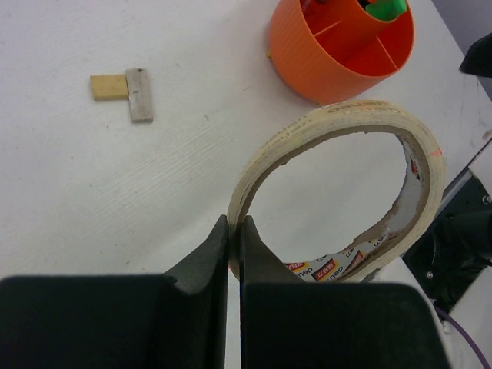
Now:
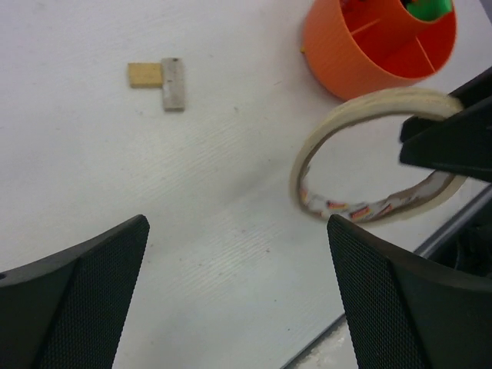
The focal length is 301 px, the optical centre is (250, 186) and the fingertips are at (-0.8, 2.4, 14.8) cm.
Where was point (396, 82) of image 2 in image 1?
[361, 81]
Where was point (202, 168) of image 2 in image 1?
[175, 179]
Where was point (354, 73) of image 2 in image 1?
[321, 74]
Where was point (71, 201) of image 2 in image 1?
[35, 223]
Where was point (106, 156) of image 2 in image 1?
[72, 173]
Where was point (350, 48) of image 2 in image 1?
[315, 50]
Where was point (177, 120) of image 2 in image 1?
[145, 132]
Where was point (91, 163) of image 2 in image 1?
[56, 181]
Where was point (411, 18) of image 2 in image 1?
[370, 19]
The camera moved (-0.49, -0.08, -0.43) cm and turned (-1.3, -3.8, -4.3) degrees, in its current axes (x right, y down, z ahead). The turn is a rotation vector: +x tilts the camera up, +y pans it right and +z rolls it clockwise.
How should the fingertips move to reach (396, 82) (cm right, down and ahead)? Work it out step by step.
In image 1: (361, 81)
Lens distortion: small
With the camera's turn undone = (361, 81) rotated by (1.3, 3.8, 4.3) degrees = (393, 80)
Parallax in x = 393 - 396 = -3 px, too small to triangulate
Estimated depth ≈ 29.9 cm
Right of the camera ≈ 14.6 cm
Down from the camera ≈ -10.5 cm
Offset = (right, down, depth) - fingertips = (14.6, -10.5, 29.9) - (-0.8, 2.4, 14.8) = (15.4, -12.9, 15.1) cm
Between the fingers? no
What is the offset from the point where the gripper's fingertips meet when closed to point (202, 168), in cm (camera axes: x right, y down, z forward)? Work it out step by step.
In image 1: (175, 179)
Lens distortion: small
With the camera's turn undone = (175, 179) rotated by (1.3, 3.8, 4.3) degrees = (197, 168)
Parallax in x = 197 - 202 = -5 px, too small to triangulate
Estimated depth ≈ 31.8 cm
Right of the camera = (x - centre x) · depth / focal length = (202 - 250) · 31.8 / 301 = -5.1 cm
Down from the camera = (y - centre y) · depth / focal length = (168 - 186) · 31.8 / 301 = -1.9 cm
Offset = (right, down, depth) - fingertips = (-5.1, -1.9, 31.8) - (-0.8, 2.4, 14.8) = (-4.3, -4.3, 17.0) cm
Between the fingers? no
